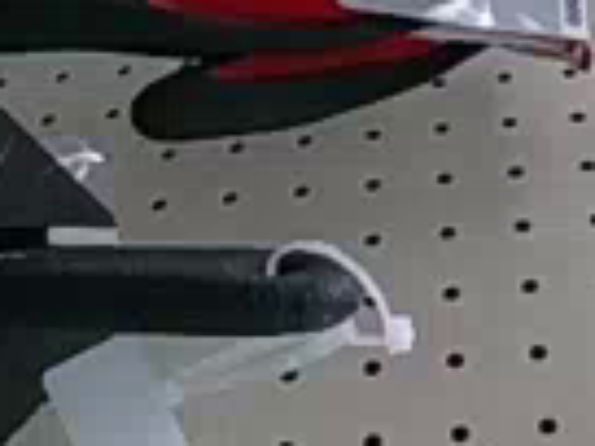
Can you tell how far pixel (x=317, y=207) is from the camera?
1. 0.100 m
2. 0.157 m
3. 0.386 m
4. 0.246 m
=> 3.
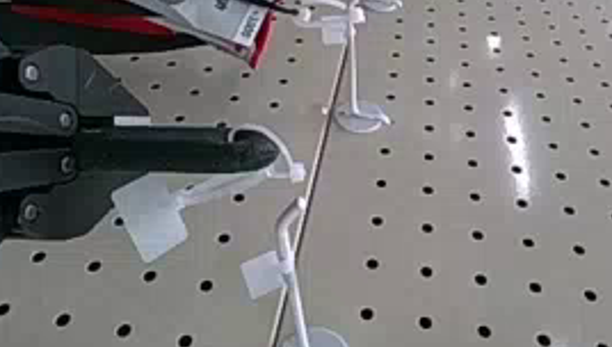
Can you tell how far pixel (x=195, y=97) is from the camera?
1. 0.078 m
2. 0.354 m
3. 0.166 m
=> 2.
